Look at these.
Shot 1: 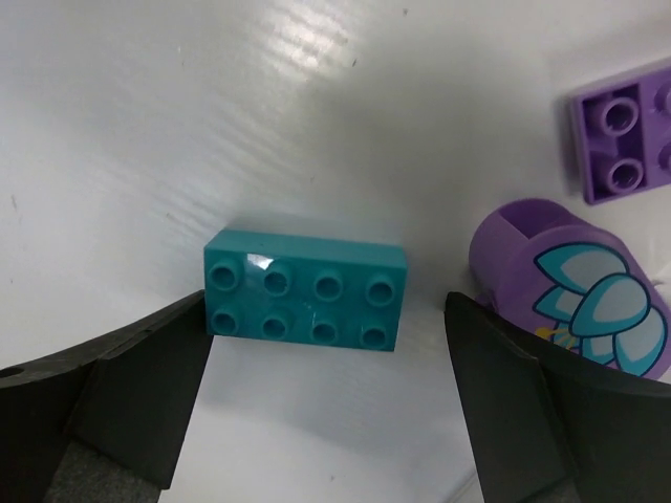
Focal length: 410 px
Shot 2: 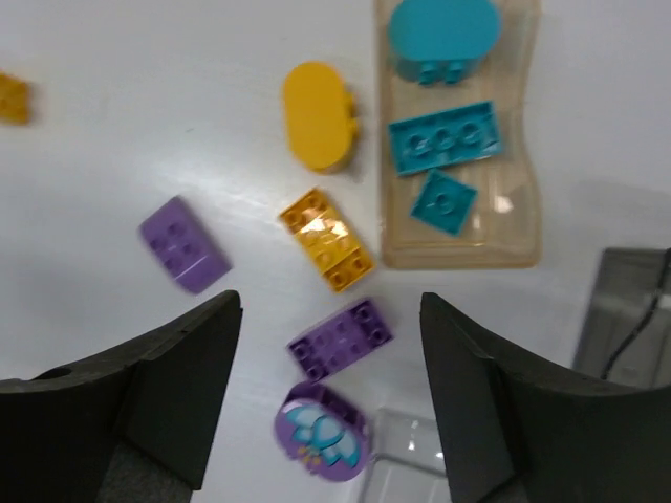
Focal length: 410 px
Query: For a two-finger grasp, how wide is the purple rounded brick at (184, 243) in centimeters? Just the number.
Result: 3.5
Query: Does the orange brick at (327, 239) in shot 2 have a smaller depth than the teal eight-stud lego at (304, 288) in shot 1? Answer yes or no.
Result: no
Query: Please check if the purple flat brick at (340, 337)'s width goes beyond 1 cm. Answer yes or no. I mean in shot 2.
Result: yes
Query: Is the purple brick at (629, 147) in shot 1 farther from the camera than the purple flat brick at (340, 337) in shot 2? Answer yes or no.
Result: no
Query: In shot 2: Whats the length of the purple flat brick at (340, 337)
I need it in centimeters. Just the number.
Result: 6.1
